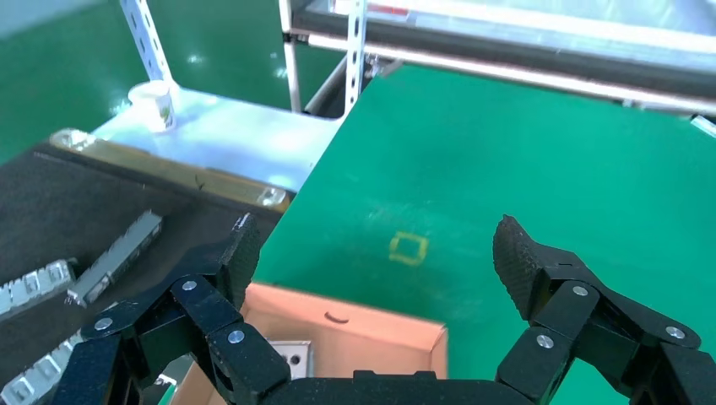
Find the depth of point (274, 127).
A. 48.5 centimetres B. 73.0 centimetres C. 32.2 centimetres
B. 73.0 centimetres
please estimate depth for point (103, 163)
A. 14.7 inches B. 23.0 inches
B. 23.0 inches
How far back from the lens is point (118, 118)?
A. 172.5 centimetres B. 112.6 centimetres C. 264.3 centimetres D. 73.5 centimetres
D. 73.5 centimetres
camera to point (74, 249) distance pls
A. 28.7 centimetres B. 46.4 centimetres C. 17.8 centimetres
B. 46.4 centimetres
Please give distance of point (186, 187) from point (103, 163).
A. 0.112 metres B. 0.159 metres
B. 0.159 metres
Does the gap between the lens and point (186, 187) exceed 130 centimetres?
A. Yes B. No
B. No
